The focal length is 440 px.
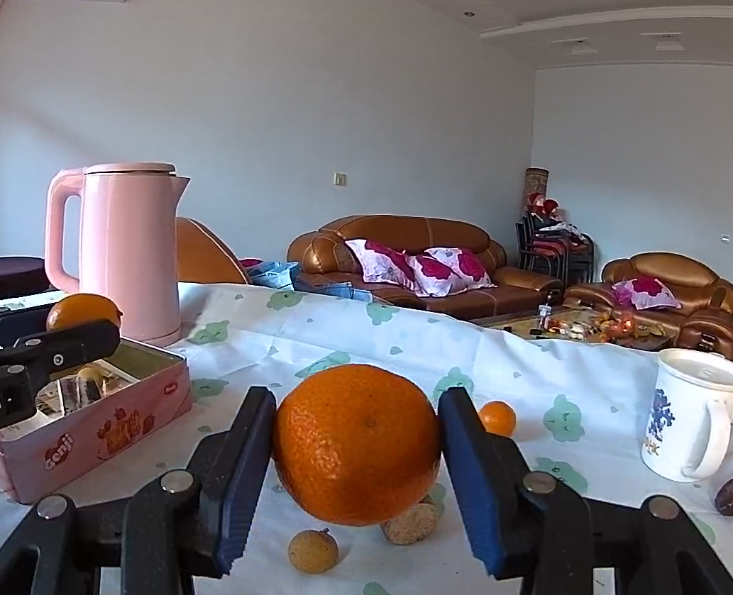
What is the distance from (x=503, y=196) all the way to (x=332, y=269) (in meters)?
2.486

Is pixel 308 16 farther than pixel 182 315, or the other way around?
pixel 308 16

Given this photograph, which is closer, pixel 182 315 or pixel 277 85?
pixel 182 315

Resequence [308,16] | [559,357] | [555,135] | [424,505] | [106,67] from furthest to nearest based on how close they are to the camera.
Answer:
[555,135], [308,16], [106,67], [559,357], [424,505]

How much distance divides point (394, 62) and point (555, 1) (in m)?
1.569

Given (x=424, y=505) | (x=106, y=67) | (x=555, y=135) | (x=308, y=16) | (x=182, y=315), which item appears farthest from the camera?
(x=555, y=135)

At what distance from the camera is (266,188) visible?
2.811 metres

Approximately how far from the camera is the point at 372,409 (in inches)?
4.18

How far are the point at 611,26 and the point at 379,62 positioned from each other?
2139 mm

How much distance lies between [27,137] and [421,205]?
3.050 meters

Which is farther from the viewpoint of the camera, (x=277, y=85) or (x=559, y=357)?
(x=277, y=85)

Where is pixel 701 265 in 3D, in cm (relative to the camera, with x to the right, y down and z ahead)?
(288.5, -24.9, 292.9)

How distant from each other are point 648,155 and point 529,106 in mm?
1536

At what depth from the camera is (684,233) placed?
3.272m

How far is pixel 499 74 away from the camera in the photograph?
4.027m

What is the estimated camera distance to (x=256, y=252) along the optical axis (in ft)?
9.368

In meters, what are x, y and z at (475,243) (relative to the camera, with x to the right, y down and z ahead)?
(0.942, -0.463, 3.682)

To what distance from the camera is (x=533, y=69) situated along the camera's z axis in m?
4.359

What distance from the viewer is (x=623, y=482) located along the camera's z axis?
0.288 m

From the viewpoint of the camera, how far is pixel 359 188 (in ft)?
10.690

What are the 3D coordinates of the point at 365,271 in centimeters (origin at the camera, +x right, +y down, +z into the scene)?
(-0.8, -15.5, 265.7)

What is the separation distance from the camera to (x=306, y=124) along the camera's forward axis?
2.890 meters

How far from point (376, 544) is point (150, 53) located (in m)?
2.821
